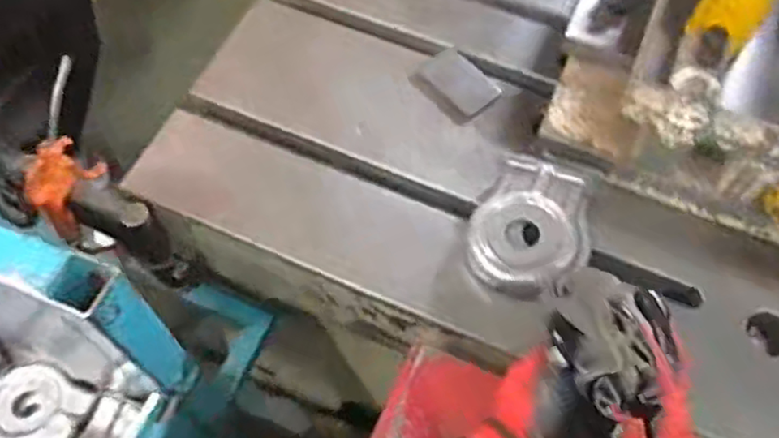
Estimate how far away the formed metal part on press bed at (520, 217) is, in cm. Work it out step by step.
Opposite edges: (525, 155), (525, 298)
Real span ≈ 13.4 cm
Apparent span = 298 - 155 = 143 px
Focal length ≈ 650 px
Depth = focal length × real span / apparent span = 650 × 13.4 / 143 = 60.9 cm
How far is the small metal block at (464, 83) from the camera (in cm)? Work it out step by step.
Opposite edges: (432, 57), (487, 106)
Real span ≈ 8.2 cm
Apparent span = √((487 - 432)² + (106 - 57)²) = 74 px
Depth = focal length × real span / apparent span = 650 × 8.2 / 74 = 72.0 cm
